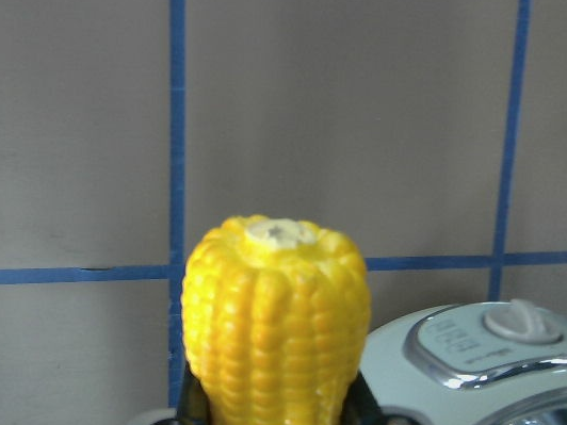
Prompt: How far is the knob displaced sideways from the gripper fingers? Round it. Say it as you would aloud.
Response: Right six inches.

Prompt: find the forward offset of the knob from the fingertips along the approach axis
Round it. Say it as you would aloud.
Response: Five inches.

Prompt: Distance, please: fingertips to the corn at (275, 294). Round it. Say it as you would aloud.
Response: Two inches.

